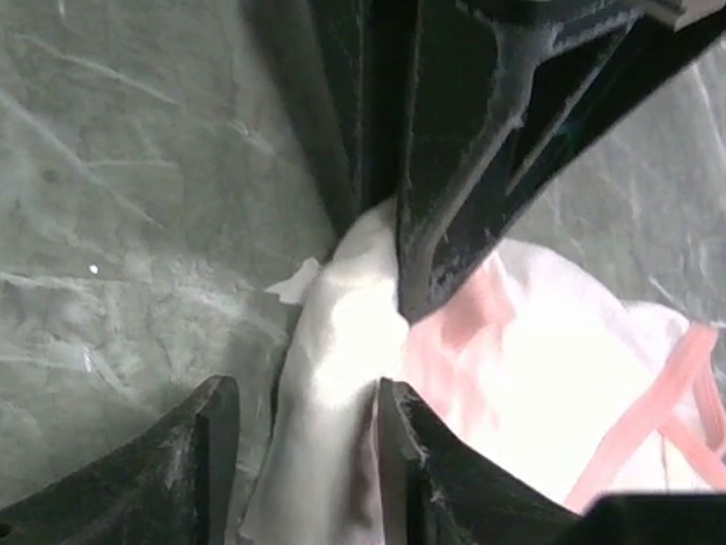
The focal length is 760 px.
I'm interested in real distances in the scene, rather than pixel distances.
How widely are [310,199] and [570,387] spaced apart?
0.088 metres

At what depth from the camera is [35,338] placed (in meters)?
0.131

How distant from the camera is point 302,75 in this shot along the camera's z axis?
6.77 inches

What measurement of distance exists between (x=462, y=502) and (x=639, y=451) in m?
0.152

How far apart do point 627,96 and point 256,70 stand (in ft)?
0.251

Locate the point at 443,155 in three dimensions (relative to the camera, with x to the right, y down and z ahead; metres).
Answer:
(0.013, -0.019, 0.125)

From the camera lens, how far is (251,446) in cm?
15.6

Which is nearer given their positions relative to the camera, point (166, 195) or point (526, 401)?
point (166, 195)

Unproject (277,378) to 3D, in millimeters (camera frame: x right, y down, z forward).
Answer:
(-19, 23, 161)

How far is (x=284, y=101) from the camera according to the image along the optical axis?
0.553ft

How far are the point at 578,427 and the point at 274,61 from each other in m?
0.122

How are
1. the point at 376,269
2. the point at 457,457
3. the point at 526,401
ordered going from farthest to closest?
the point at 526,401 > the point at 376,269 > the point at 457,457

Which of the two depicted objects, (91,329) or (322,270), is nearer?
(91,329)

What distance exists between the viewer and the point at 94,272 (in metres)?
0.139

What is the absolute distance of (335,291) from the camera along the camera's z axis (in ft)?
0.516

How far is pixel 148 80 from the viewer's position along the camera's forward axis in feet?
0.487

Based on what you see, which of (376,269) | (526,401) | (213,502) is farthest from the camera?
(526,401)

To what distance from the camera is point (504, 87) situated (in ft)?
0.348

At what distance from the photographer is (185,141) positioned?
15.3cm

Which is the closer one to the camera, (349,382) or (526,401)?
(349,382)

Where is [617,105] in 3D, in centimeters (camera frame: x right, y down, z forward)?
(5.0, -3.3, 15.2)

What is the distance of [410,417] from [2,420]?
7.0cm

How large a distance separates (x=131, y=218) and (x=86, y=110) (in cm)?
2.1
